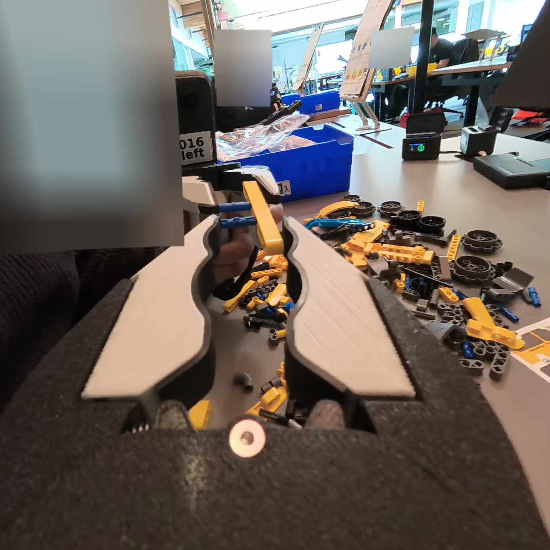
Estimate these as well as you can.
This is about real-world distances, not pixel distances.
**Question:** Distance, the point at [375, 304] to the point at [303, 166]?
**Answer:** Approximately 50.5 cm.

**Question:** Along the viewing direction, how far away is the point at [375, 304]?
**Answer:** About 8.9 cm from the camera.

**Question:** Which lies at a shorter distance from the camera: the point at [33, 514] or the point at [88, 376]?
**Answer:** The point at [33, 514] is closer to the camera.

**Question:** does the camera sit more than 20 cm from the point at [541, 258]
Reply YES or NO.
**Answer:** YES

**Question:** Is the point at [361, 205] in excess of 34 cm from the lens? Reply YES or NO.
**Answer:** YES

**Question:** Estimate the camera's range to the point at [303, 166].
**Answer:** Looks like 54.6 cm.

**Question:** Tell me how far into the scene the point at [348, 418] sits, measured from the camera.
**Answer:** I'd say 6.9 cm.

